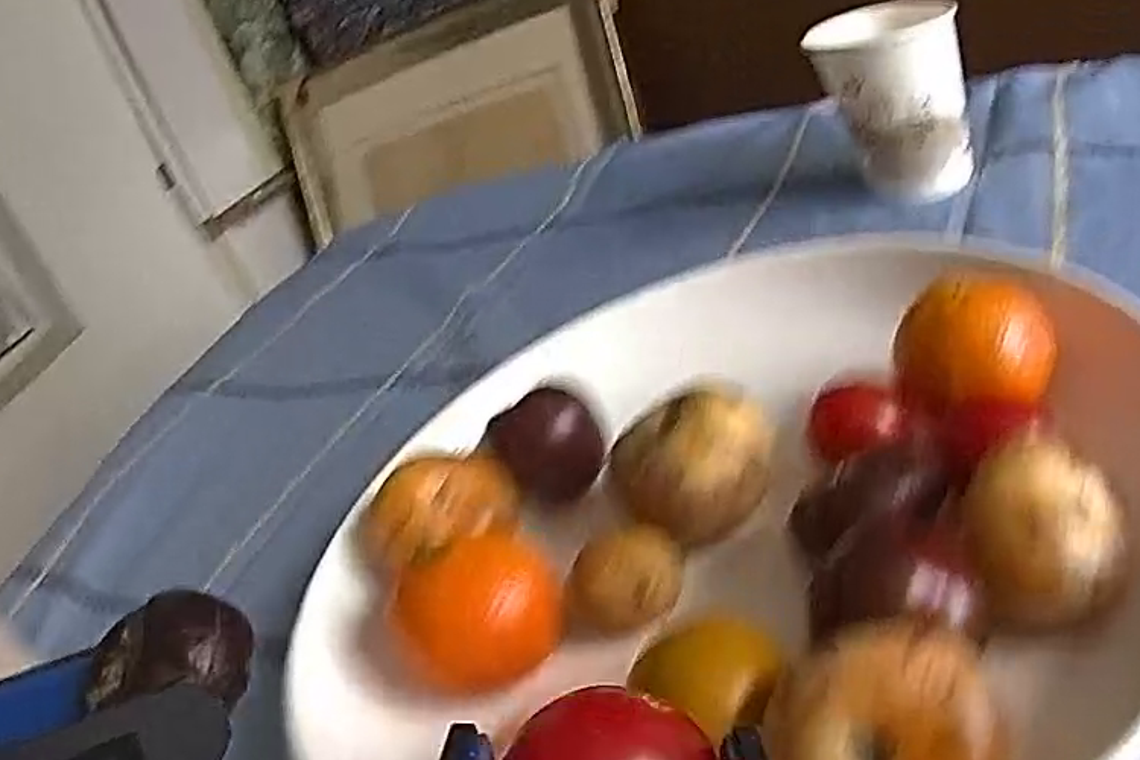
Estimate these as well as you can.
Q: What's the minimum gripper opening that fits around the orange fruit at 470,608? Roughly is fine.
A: The orange fruit at 470,608 has a width of 4 centimetres.
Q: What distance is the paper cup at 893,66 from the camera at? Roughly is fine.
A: From where the picture was taken, the paper cup at 893,66 is about 37 centimetres away.
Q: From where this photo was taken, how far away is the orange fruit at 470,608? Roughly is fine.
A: The camera sees the orange fruit at 470,608 at a depth of 23 centimetres.
